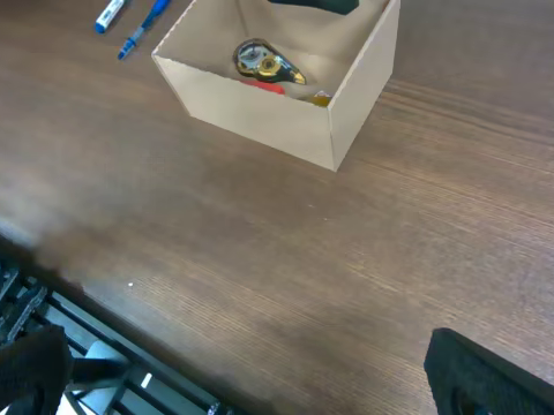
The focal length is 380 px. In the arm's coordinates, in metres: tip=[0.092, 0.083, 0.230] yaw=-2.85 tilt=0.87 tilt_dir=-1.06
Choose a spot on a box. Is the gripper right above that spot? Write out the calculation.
Box: pixel (264, 110)
Where the gripper would land: (323, 361)
Offset right in the picture ≈ -0.031 m
Offset up in the picture ≈ 0.209 m
Picture right, in the arm's axes = (cos(yaw), sin(yaw)) = (cos(-2.85), sin(-2.85)) = (-0.958, -0.287)
Picture up, in the arm's axes = (-sin(yaw), cos(yaw)) = (0.287, -0.958)
Move = offset right × picture right + offset up × picture up = -0.031 × (-0.958, -0.287) + 0.209 × (0.287, -0.958) = (0.090, -0.191) m
Goal = tip + move = (0.092, 0.083) + (0.090, -0.191) = (0.182, -0.108) m
Length of the move = √(0.090² + (-0.191)²) = 0.211 m
Lined up (within 0.02 m)? 0.211 ≥ 0.02, so no
